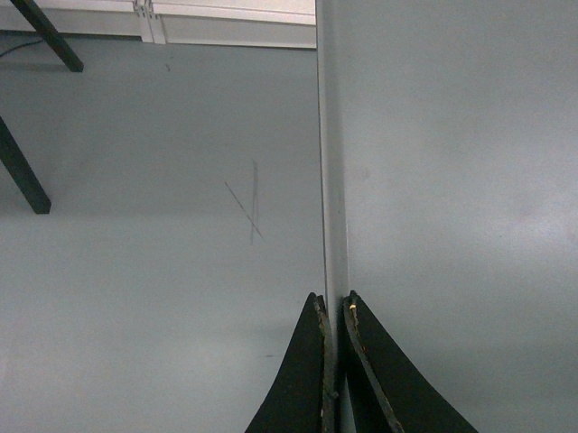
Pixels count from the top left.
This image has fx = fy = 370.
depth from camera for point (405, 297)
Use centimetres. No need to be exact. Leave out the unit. 11
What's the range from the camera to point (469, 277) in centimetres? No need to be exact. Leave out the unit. 11
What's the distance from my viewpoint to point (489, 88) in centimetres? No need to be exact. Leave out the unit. 13
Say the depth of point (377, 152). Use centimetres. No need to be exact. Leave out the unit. 13
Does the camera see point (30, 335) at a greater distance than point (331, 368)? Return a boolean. true
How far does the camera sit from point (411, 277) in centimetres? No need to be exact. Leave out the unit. 11
